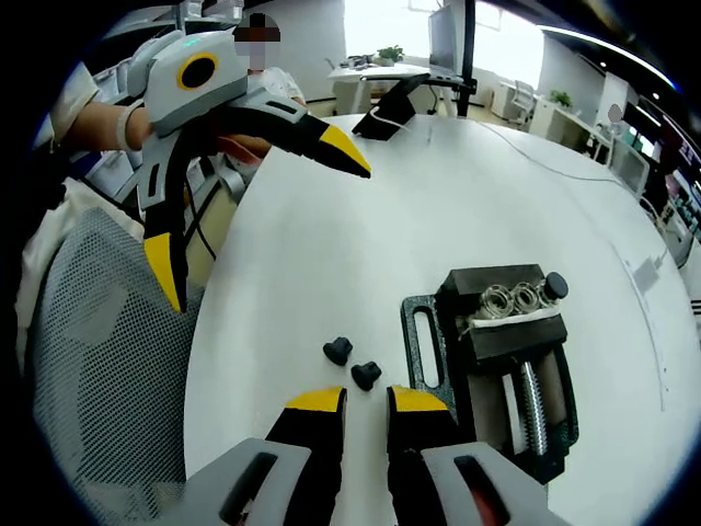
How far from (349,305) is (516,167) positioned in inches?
15.22

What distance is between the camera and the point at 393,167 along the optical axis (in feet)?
0.970

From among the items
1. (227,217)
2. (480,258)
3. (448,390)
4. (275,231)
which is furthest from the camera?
(227,217)

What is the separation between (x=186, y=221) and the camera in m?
1.283

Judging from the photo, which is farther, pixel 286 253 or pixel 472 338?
pixel 286 253

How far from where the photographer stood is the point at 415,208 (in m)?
0.241

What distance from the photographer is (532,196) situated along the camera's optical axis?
0.265 m

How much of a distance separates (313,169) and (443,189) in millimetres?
180

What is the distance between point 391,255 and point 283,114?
15.0 centimetres

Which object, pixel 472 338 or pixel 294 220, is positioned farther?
pixel 294 220

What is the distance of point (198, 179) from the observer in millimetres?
1454

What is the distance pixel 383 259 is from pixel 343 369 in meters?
0.100

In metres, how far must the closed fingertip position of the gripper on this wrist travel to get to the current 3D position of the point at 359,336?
0.043

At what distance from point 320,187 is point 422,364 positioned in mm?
231

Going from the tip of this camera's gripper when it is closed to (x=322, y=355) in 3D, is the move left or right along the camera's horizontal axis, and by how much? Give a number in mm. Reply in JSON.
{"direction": "left", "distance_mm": 32}

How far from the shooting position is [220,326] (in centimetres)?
17.0

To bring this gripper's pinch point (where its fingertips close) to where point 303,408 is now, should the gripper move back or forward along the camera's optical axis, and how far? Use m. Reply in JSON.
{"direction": "back", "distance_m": 0.040}

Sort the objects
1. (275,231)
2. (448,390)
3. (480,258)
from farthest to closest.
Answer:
(275,231) > (480,258) > (448,390)

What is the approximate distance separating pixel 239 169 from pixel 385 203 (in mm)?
780

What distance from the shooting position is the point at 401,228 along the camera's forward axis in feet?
0.736

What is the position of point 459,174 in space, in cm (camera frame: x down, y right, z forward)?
(-14.5, 13.8, 28.6)

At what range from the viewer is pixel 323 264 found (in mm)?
202

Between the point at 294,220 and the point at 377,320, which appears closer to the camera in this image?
the point at 377,320

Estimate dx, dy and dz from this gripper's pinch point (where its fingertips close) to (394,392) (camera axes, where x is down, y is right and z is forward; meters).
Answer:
(-0.011, 0.010, -0.033)

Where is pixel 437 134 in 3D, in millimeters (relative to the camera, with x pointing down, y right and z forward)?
(-281, 148, 378)

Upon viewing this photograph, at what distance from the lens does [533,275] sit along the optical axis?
136 millimetres

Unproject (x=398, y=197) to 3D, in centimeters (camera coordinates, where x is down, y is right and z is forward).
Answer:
(-9.1, 4.1, 25.4)
